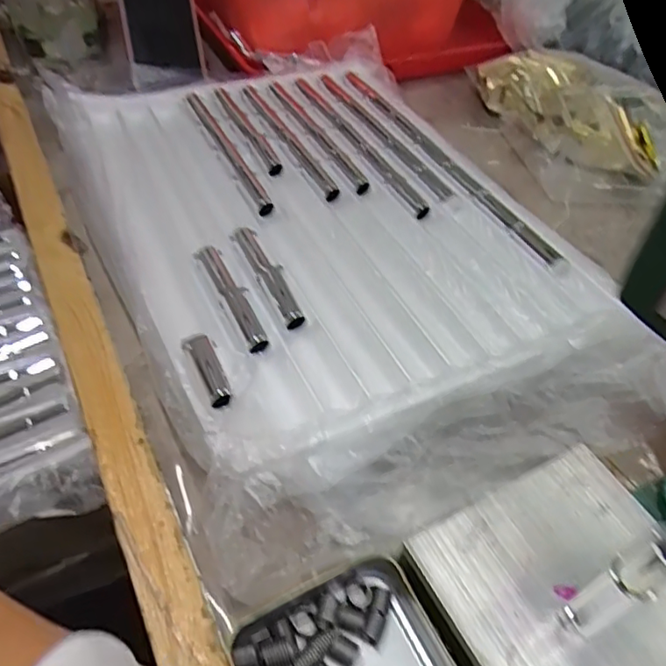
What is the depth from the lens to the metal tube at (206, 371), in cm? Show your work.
Edge pixels: (192, 336), (226, 405)
Real size parallel to the image plane ≈ 4.5 cm
Size in the image = sqrt((226 - 192)^2 + (405 - 336)^2) = 77 px
Focal length ≈ 580 px
Distance = focal length * real size / size in the image = 580 * 4.5 / 77 = 33.9 cm
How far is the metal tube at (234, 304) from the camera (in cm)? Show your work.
Edge pixels: (205, 247), (264, 350)
Real size parallel to the image plane ≈ 8.0 cm
Size in the image = sqrt((264 - 205)^2 + (350 - 247)^2) = 119 px
Distance = focal length * real size / size in the image = 580 * 8.0 / 119 = 39.0 cm
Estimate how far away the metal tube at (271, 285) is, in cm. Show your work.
Edge pixels: (242, 228), (300, 326)
Real size parallel to the image plane ≈ 8.1 cm
Size in the image = sqrt((300 - 242)^2 + (326 - 228)^2) = 114 px
Distance = focal length * real size / size in the image = 580 * 8.1 / 114 = 41.2 cm
